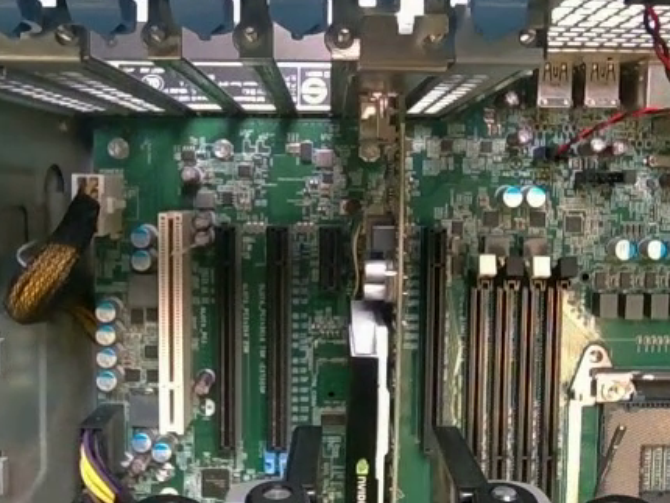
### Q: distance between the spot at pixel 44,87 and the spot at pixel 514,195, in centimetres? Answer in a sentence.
The spot at pixel 44,87 and the spot at pixel 514,195 are 16.9 centimeters apart.

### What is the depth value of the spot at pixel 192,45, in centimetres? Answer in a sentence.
The camera sees the spot at pixel 192,45 at a depth of 13.4 centimeters.

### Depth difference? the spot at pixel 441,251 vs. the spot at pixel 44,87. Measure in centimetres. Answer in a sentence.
Subtracting the depth of the spot at pixel 44,87 from that of the spot at pixel 441,251 gives 7.0 centimeters.

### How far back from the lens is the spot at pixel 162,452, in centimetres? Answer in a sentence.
From the viewpoint of this photo, the spot at pixel 162,452 is 24.9 centimeters away.

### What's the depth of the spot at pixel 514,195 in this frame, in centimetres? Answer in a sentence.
The range from the camera to the spot at pixel 514,195 is 23.8 centimeters.

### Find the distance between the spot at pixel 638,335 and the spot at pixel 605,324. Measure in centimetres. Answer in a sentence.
The spot at pixel 605,324 lies at a distance from the spot at pixel 638,335 of about 1.4 centimeters.

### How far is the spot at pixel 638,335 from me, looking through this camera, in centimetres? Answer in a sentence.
The spot at pixel 638,335 has a depth from the camera of 25.2 centimeters.

